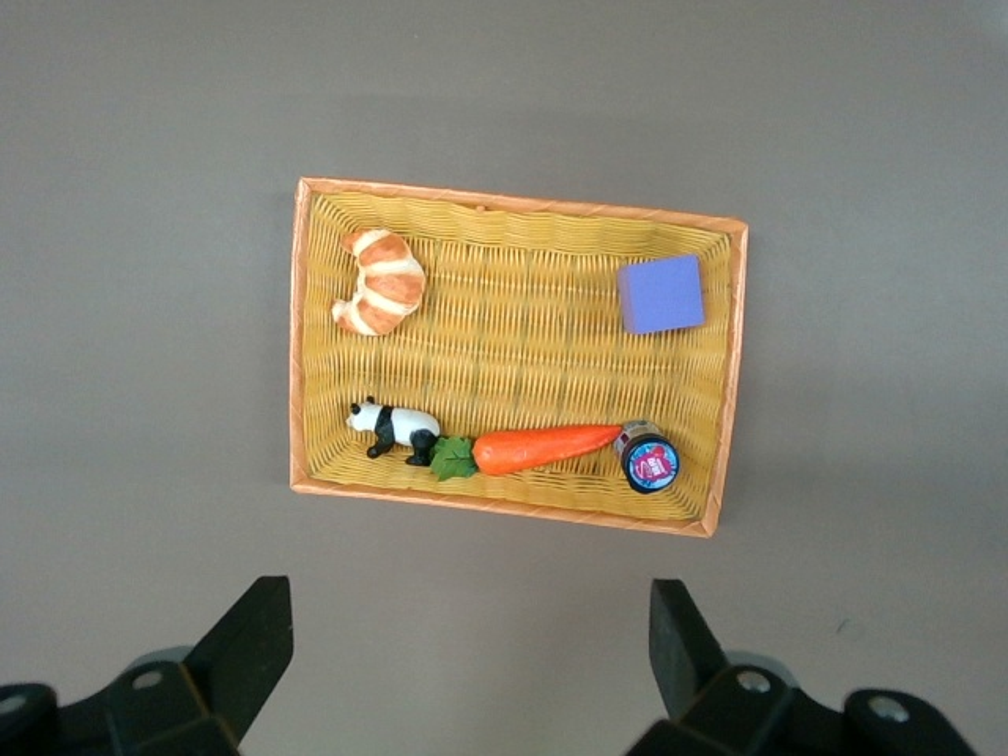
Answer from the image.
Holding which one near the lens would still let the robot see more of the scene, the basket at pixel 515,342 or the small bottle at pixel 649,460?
The small bottle
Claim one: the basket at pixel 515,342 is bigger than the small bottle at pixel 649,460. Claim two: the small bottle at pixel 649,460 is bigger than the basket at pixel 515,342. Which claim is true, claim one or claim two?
Claim one
